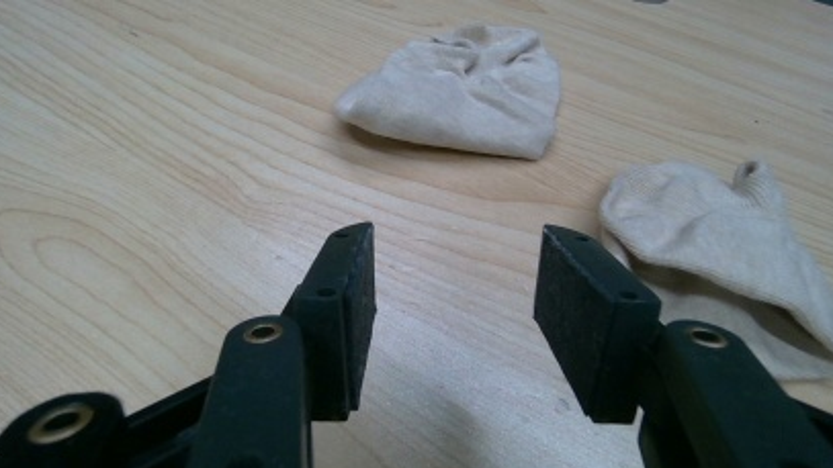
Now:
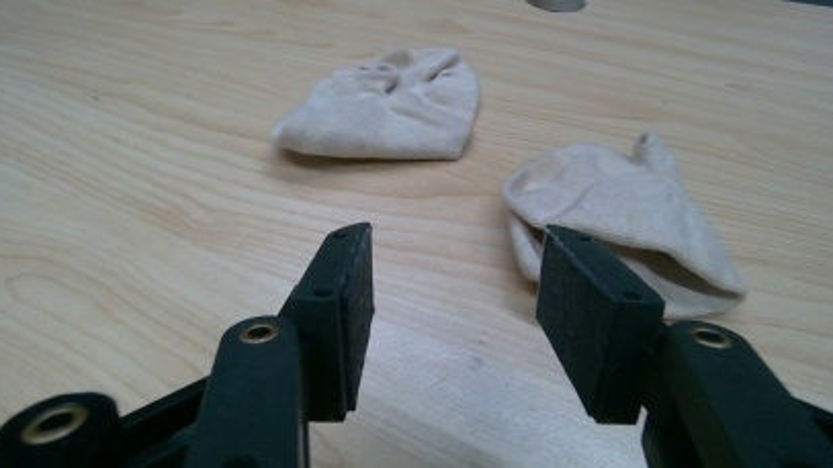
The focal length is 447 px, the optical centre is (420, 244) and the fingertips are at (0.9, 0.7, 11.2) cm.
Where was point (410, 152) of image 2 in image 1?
[490, 146]
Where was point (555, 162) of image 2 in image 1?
[650, 180]
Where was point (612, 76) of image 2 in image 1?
[701, 85]
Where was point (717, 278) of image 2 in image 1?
out of view
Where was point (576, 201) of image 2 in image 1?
[681, 232]
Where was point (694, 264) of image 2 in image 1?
[818, 327]
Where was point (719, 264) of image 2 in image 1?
out of view
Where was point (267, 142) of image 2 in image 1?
[327, 112]
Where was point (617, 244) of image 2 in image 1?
[735, 293]
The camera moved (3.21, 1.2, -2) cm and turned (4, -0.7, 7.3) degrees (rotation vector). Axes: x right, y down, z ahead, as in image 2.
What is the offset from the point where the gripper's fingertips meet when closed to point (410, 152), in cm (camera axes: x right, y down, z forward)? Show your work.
Same point in image 1: (490, 146)
Lens distortion: small
With the camera's turn undone = (490, 146) rotated by (-4, 0.7, -7.3) degrees = (484, 170)
Parallax in x = 484 − 410 = 74 px
Pixels from centre = 484 − 420 = 64 px
Depth = (focal length × move right − pixels from centre × move ahead) / parallax = (447 × 3.21 − 64 × (-2)) / 74 = (1434.87 − (-128)) / 74 = 1562.87 / 74 = 21.1 cm
Right of the camera = (x − centre x) × depth / focal length = (410 − 420) × 21.1 / 447 = -0.5 cm
Down from the camera = (y − centre y) × depth / focal length = (152 − 244) × 21.1 / 447 = -4.3 cm
From the fingertips = (right, down, depth) − fingertips = (-0.5, -4.3, 21.1) − (0.9, 0.7, 11.2) = (-1.4, -5.0, 9.9) cm
Would closing now pinch that exact spot? no
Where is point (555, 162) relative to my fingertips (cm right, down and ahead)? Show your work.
Same point in image 1: (650, 180)
Lens distortion: small
With the camera's turn undone = (650, 180) rotated by (-4, 0.7, -7.3) degrees = (647, 182)
Parallax in x = 647 − 555 = 92 px
Pixels from centre = 647 − 420 = 227 px
Depth = (focal length × move right − pixels from centre × move ahead) / parallax = (447 × 3.21 − 227 × (-2)) / 92 = (1434.87 − (-454)) / 92 = 1888.87 / 92 = 20.5 cm
Right of the camera = (x − centre x) × depth / focal length = (555 − 420) × 20.5 / 447 = 6.2 cm
Down from the camera = (y − centre y) × depth / focal length = (162 − 244) × 20.5 / 447 = -3.8 cm
From the fingertips = (right, down, depth) − fingertips = (6.2, -3.8, 20.5) − (0.9, 0.7, 11.2) = (5.3, -4.5, 9.3) cm
Would closing now pinch that exact spot? no
